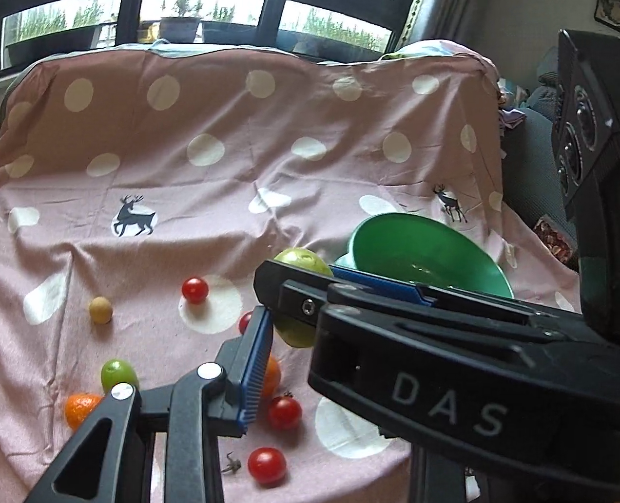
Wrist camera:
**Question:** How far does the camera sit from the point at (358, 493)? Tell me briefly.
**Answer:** In camera coordinates, the point at (358, 493) has a depth of 16.3 centimeters.

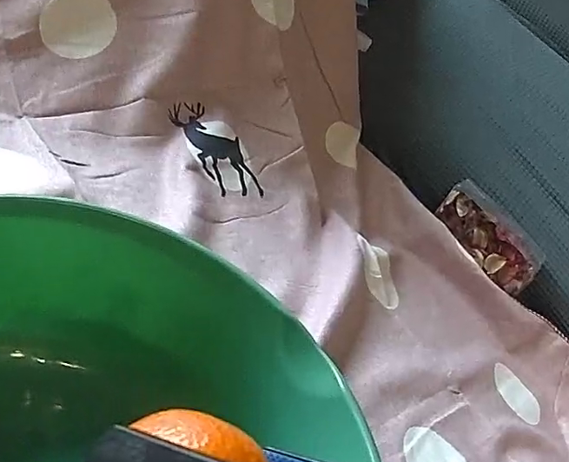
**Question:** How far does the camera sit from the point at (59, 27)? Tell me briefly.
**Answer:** In camera coordinates, the point at (59, 27) has a depth of 40.9 centimeters.

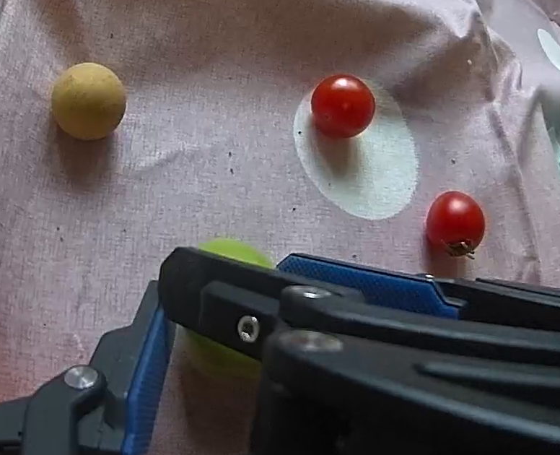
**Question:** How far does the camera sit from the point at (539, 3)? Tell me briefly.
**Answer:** In camera coordinates, the point at (539, 3) has a depth of 40.8 centimeters.

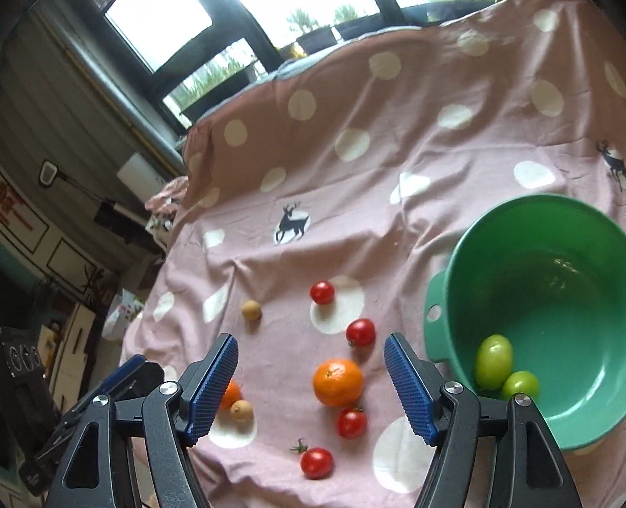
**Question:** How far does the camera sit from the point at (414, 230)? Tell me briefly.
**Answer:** In camera coordinates, the point at (414, 230) has a depth of 26.8 centimeters.

